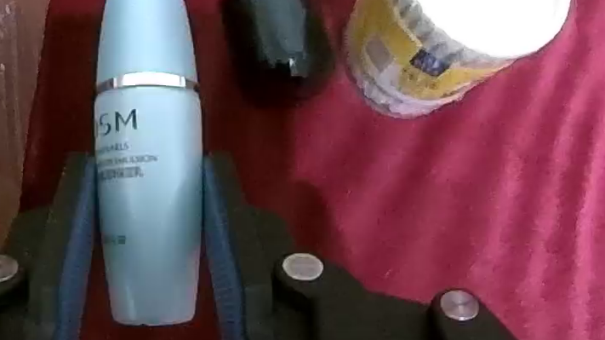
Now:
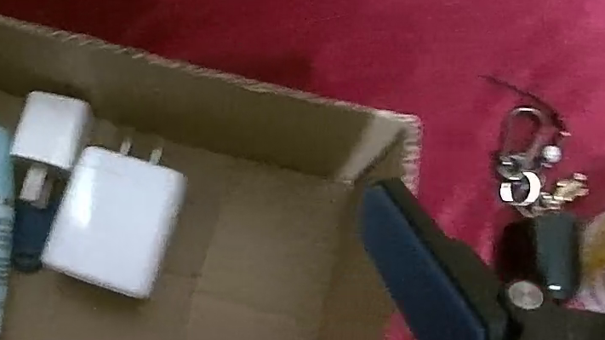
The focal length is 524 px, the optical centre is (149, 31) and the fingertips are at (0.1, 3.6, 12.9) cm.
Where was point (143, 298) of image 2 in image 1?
out of view
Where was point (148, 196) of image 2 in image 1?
out of view
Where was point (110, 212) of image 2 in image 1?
out of view
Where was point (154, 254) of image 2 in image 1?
out of view
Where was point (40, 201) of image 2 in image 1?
out of view
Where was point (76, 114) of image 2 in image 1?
out of view
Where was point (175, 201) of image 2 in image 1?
out of view
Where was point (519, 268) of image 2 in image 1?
[234, 48]
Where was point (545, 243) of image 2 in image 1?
[266, 15]
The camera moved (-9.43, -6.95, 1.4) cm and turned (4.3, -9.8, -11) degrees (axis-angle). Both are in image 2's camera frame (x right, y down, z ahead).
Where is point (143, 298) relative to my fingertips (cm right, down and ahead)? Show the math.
In image 1: out of view, so can't triangulate
Depth by eye ≈ 17.6 cm
Right of the camera ≈ -0.2 cm
Down from the camera ≈ 9.9 cm
From the fingertips = (right, down, depth) - fingertips = (-0.2, 9.9, 17.6) - (0.1, 3.6, 12.9) = (-0.3, 6.3, 4.7) cm
Would closing now pinch that exact spot? no
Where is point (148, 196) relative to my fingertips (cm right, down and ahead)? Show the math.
In image 1: out of view, so can't triangulate
Depth by eye ≈ 19.0 cm
Right of the camera ≈ 0.0 cm
Down from the camera ≈ 6.2 cm
From the fingertips = (right, down, depth) - fingertips = (0.0, 6.2, 19.0) - (0.1, 3.6, 12.9) = (-0.1, 2.6, 6.1) cm
Would closing now pinch that exact spot? no
